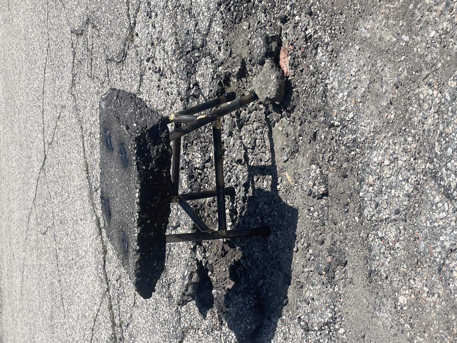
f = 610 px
Depth comparison of the large gray rock at x=134, y=185 and the point at x=233, y=76: the farther is the point at x=233, y=76.
The distance from the camera to the black tubular frame at x=218, y=170 is 5.3 feet.
From the viewpoint of this photo, the point at x=323, y=114 is 5.2 feet away.
